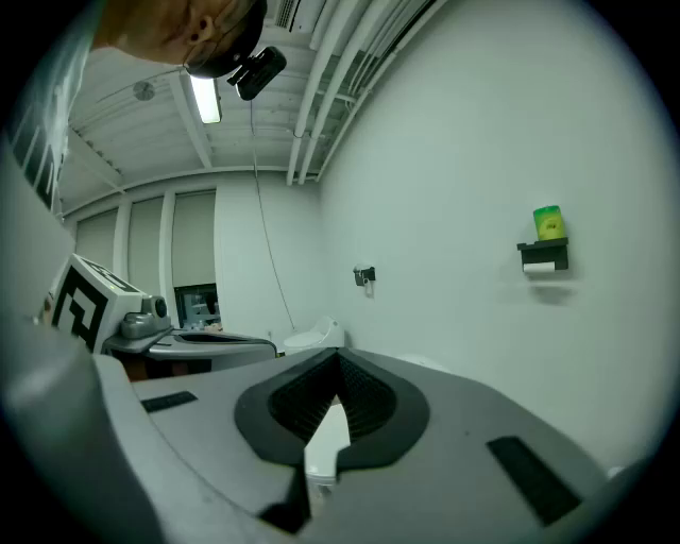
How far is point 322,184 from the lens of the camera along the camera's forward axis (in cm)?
219.7

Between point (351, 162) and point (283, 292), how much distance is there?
68.64 inches

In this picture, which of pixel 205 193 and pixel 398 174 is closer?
pixel 398 174

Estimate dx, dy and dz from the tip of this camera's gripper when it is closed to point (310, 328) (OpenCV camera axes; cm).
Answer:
(-35.4, 75.3, 201.5)

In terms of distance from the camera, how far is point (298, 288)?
213.9 centimetres

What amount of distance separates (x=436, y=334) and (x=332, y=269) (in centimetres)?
152.4

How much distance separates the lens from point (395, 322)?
106.8 cm

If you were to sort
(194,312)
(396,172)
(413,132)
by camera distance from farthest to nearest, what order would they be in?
1. (194,312)
2. (396,172)
3. (413,132)

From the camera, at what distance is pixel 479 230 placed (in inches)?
20.54

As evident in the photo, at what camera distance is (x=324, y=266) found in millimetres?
2283

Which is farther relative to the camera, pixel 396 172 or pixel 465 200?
pixel 396 172

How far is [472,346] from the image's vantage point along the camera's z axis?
565mm

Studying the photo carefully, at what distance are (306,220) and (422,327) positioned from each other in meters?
2.023

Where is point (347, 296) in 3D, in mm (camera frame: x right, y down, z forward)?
(119, 295, 1751)

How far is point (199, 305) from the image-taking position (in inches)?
75.27

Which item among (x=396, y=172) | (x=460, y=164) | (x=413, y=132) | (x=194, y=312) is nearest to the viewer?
(x=460, y=164)

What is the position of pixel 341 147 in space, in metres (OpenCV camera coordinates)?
(0.050, -1.377, 1.545)

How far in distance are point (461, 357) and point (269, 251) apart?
87.57 inches

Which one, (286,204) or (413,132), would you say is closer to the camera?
(413,132)

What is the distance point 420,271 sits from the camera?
2.783 feet

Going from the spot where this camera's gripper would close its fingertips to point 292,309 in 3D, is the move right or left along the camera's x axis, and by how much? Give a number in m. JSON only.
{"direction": "left", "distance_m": 0.588}

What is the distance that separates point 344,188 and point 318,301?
1.469 metres

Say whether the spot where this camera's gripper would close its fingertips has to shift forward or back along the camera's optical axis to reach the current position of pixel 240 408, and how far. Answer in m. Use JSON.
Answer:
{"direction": "back", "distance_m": 0.065}

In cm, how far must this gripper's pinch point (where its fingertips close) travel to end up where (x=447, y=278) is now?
79.6

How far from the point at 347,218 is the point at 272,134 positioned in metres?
1.501

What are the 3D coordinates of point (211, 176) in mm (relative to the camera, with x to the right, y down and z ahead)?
(-1920, -1435, 1898)

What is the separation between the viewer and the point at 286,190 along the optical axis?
2241 mm
